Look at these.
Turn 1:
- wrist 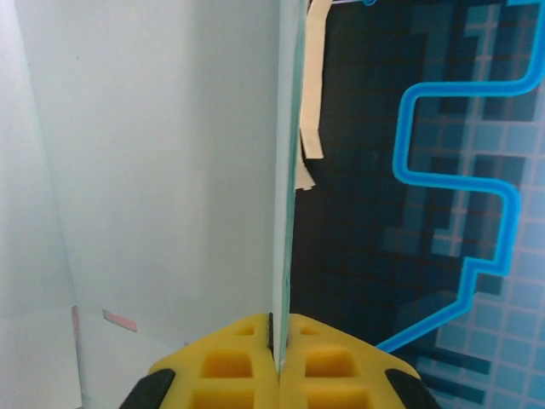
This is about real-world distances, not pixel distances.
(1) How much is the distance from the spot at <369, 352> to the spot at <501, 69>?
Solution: about 45.9 cm
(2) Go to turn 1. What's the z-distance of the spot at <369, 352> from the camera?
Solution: about 6.8 cm
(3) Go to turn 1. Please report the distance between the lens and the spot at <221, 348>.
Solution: about 7.1 cm
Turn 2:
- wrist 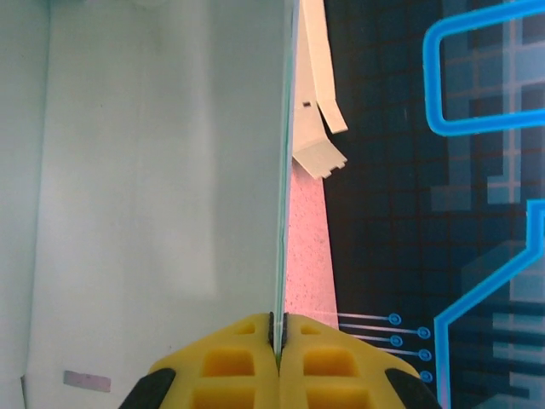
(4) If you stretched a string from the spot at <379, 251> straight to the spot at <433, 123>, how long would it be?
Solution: about 18.6 cm
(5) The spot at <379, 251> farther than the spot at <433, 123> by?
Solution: about 6.7 cm
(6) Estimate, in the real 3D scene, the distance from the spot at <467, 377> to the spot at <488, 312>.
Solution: about 10.9 cm
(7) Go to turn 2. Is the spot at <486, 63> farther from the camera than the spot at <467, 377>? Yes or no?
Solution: no
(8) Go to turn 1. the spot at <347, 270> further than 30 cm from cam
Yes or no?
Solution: yes
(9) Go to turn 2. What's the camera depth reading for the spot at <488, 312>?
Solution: about 44.0 cm
